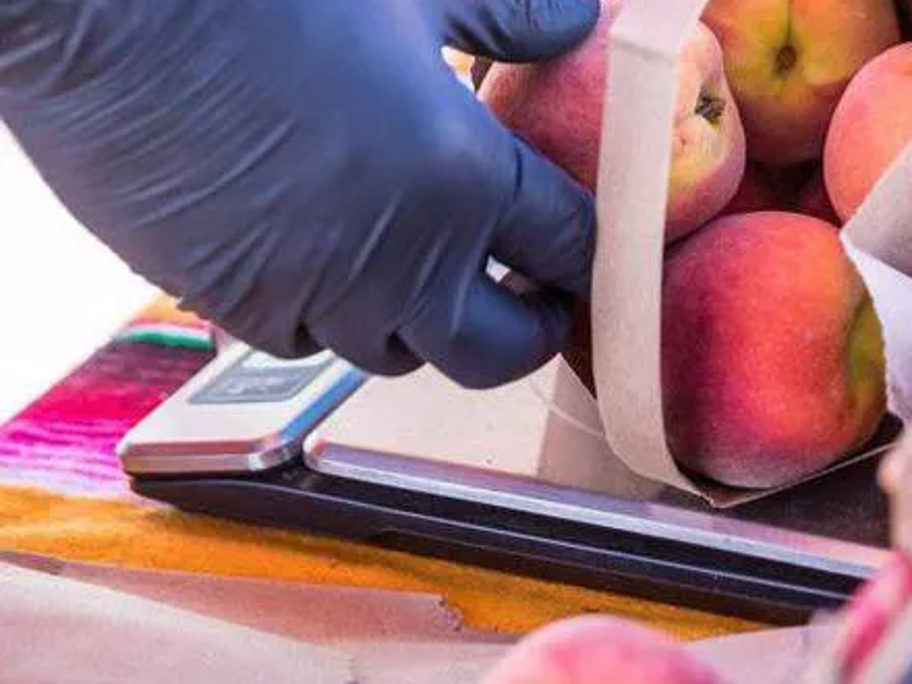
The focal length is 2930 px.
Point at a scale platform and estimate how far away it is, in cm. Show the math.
Location: (494, 488)
Opposite edges: (146, 419), (879, 562)
Apparent size = √((879 - 146)² + (562 - 419)²) = 747 px
Real size ≈ 23.6 cm
Distance = focal length × real size / apparent size = 2930 × 23.6 / 747 = 92.6 cm
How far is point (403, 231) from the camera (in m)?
0.846
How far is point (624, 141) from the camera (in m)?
0.825
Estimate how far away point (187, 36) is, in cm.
83.2
